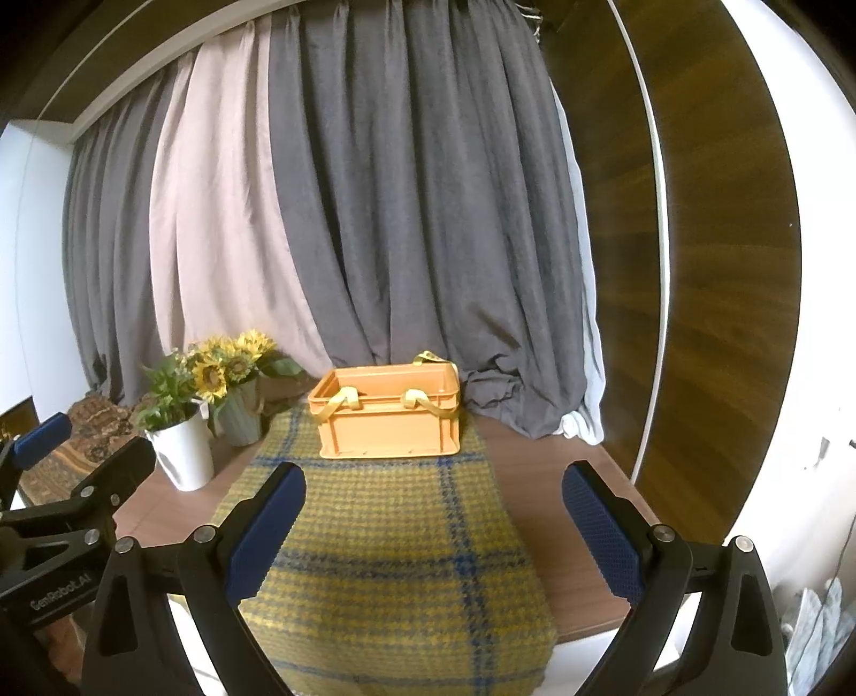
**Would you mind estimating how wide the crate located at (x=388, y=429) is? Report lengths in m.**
0.281 metres.

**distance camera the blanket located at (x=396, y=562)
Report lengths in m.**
0.394 metres.

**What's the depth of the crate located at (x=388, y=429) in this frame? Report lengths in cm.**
63.2 centimetres.

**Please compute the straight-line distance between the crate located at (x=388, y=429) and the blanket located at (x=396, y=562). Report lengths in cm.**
28.3 centimetres.

